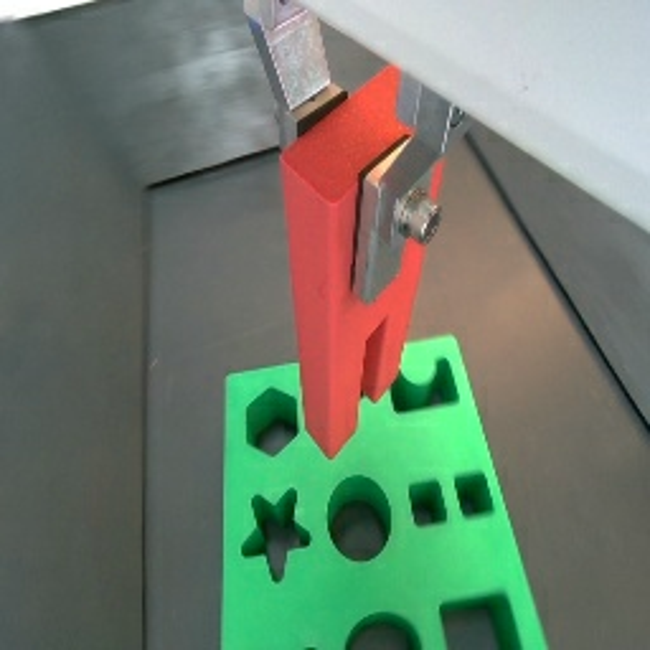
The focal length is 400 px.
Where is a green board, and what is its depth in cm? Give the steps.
Location: (435, 559)
Edge pixels: (224, 493), (501, 493)
Size in pixels = 501 − 224 = 277 px
Physical size ≈ 23.1 cm
Distance from the camera = focal length × physical size / size in pixels = 400 × 23.1 / 277 = 33.4 cm
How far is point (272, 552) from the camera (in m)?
0.360
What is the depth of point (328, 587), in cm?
30.2
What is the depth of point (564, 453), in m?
0.386
